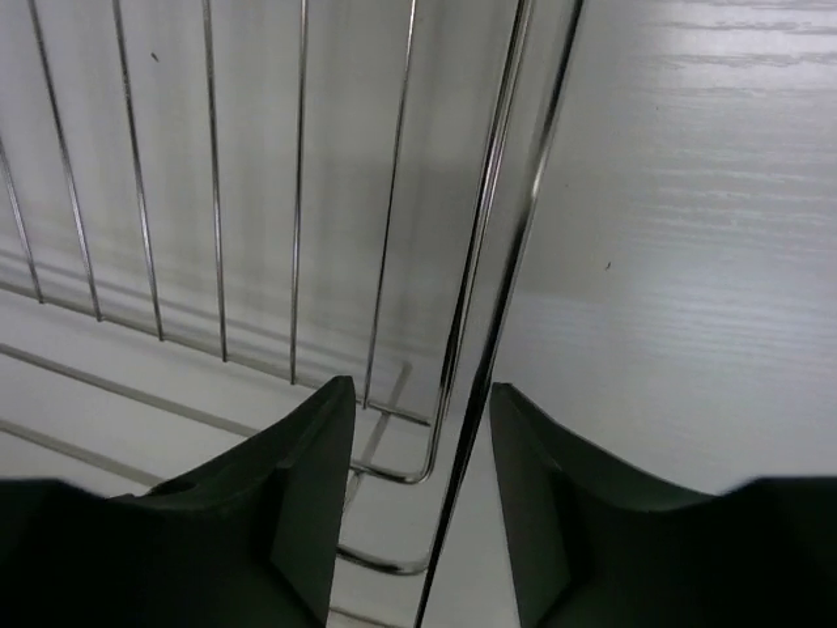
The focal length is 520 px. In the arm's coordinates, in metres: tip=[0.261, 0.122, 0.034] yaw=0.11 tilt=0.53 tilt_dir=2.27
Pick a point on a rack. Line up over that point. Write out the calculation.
Rack: at (498, 130)
Spot straight below the gripper: (460, 326)
Gap right in the image ~ 0.011 m
Gap up in the image ~ 0.069 m
Image right, in the arm's axes = (cos(yaw), sin(yaw)) = (cos(0.11), sin(0.11)) = (0.994, 0.110)
Image up, in the arm's axes = (-sin(yaw), cos(yaw)) = (-0.110, 0.994)
Move = gap right * image right + gap up * image up = 0.011 * (0.994, 0.110) + 0.069 * (-0.110, 0.994) = (0.003, 0.070) m
Goal = tip + move = (0.261, 0.122) + (0.003, 0.070) = (0.264, 0.192) m
Length of the move = sqrt(0.003**2 + 0.070**2) = 0.070 m
Lined up to begin with (within 0.02 m)? 0.070 >= 0.02, so no
